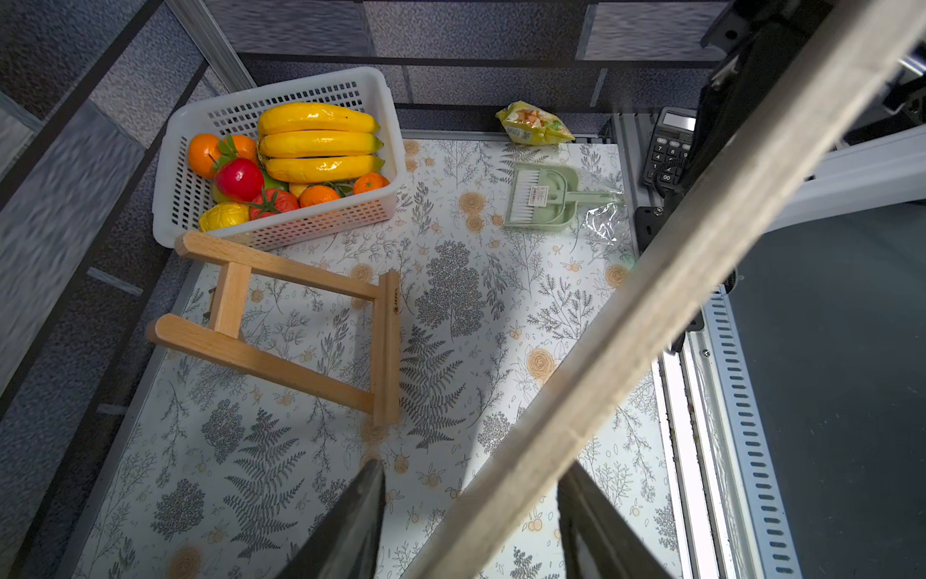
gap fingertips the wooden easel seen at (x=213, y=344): 260 millimeters.
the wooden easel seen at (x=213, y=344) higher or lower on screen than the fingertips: Higher.
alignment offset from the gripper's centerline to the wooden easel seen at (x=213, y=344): 202 millimeters to the left, then 67 millimeters down.
